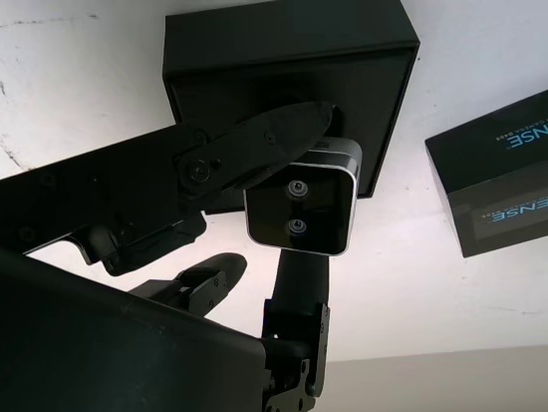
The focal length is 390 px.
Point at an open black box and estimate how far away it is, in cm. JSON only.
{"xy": [284, 69], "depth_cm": 12.9}
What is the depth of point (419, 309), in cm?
46.2
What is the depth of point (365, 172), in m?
0.174
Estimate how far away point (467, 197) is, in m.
0.194
